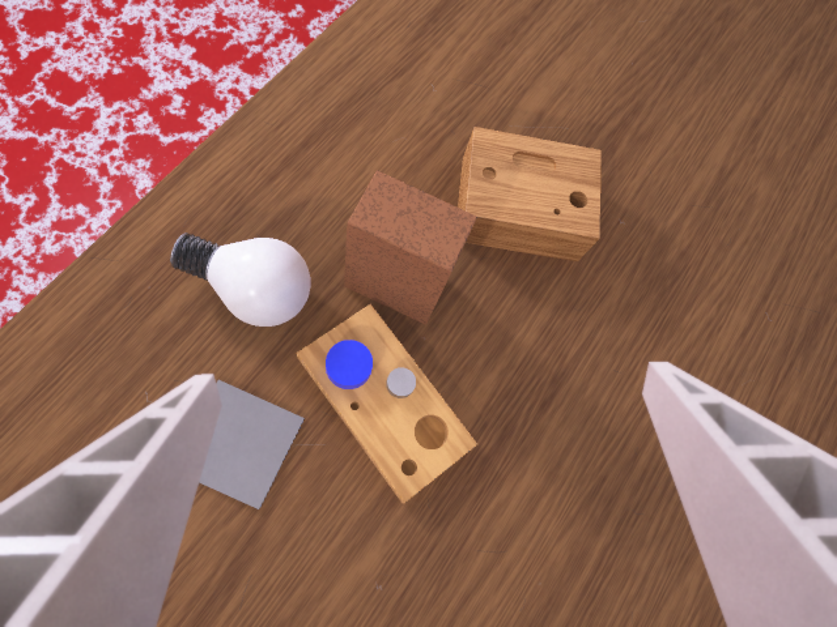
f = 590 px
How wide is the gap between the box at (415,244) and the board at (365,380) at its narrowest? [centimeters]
0.8 cm
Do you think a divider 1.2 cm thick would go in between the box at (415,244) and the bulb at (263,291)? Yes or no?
yes
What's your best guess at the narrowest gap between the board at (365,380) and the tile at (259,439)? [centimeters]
2.0 cm
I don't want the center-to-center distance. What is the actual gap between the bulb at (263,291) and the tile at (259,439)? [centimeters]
4.2 cm
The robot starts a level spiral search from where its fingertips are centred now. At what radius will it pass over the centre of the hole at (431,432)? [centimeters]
5.3 cm
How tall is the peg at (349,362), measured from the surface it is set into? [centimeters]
1.2 cm
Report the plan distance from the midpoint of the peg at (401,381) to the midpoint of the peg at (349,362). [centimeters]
3.6 cm
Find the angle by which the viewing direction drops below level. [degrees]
70°
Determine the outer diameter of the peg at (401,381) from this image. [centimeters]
1.9 cm
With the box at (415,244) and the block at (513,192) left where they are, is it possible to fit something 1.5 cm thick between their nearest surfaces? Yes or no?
yes
